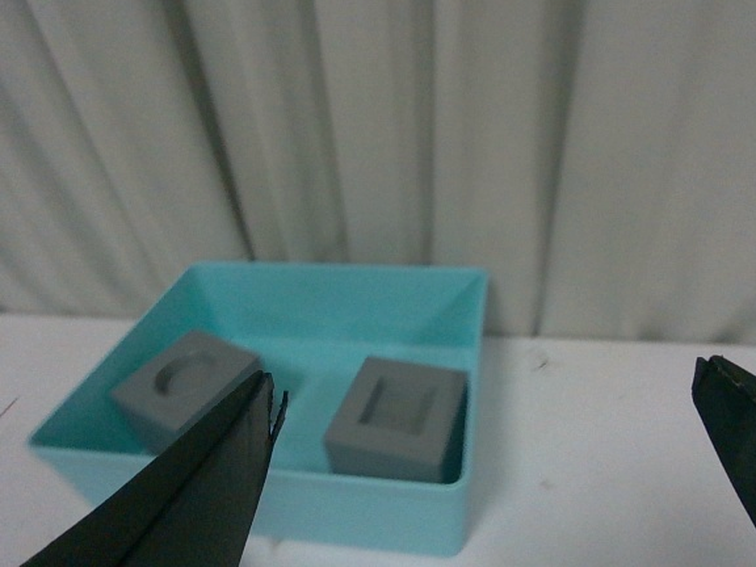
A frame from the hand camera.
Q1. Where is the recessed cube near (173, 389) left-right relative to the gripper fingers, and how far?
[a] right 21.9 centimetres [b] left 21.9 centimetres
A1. [b]

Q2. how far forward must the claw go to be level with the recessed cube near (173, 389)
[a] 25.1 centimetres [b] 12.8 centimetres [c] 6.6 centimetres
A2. [a]

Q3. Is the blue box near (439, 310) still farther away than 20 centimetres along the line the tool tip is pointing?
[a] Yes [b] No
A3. [a]

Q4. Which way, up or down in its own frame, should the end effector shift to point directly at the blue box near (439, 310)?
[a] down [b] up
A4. [a]

